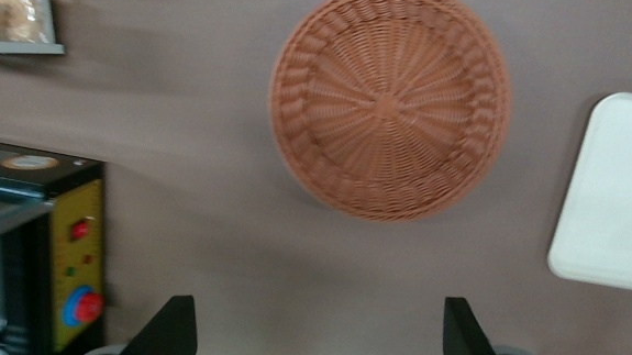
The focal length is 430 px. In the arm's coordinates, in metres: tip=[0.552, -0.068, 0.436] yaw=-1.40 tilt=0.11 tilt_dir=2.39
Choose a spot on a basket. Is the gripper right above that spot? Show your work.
Basket: at (390, 100)
Going straight down, the gripper lands at: (370, 134)
Gap right in the picture ≈ 0.027 m
Gap up in the picture ≈ 0.045 m
Picture right, in the arm's axes = (cos(yaw), sin(yaw)) = (cos(-1.40), sin(-1.40)) = (0.170, -0.985)
Picture up, in the arm's axes = (-sin(yaw), cos(yaw)) = (0.985, 0.170)
Move = gap right × picture right + gap up × picture up = 0.027 × (0.170, -0.985) + 0.045 × (0.985, 0.170) = (0.049, -0.019) m
Target = tip + move = (0.552, -0.068) + (0.049, -0.019) = (0.601, -0.087) m
Distance to move = √(0.049² + (-0.019)²) = 0.053 m
Lined up (within 0.02 m)? 0.053 ≥ 0.02, so no
